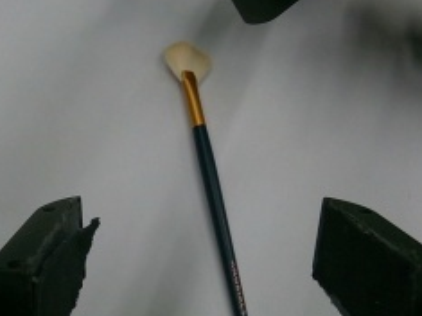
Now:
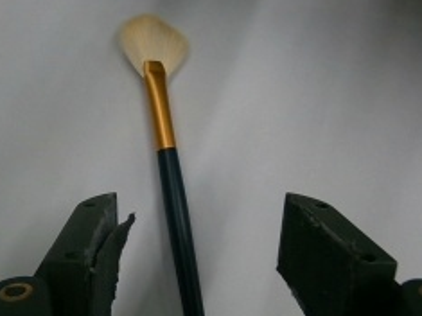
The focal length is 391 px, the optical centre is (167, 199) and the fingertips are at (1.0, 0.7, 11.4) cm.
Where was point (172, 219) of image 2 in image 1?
[210, 193]
